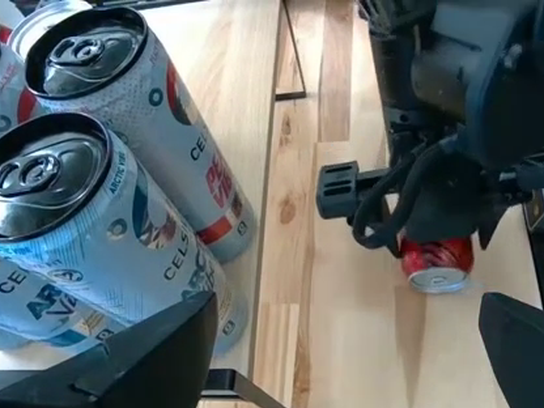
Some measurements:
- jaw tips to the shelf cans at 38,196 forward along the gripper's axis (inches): 1.4
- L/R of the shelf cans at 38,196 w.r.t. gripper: left
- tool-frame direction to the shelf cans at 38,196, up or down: up
